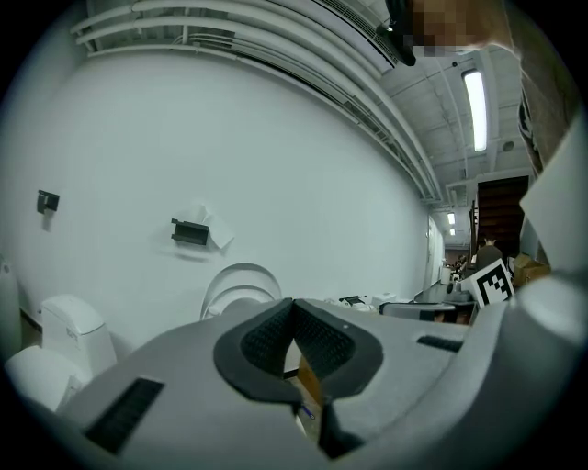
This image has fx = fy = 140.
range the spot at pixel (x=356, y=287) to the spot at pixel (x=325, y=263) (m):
0.480
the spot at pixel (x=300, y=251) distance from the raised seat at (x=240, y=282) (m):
0.464
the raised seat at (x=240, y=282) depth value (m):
0.576
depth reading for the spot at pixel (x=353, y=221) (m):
1.216
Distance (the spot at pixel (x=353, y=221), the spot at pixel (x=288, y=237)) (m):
0.686
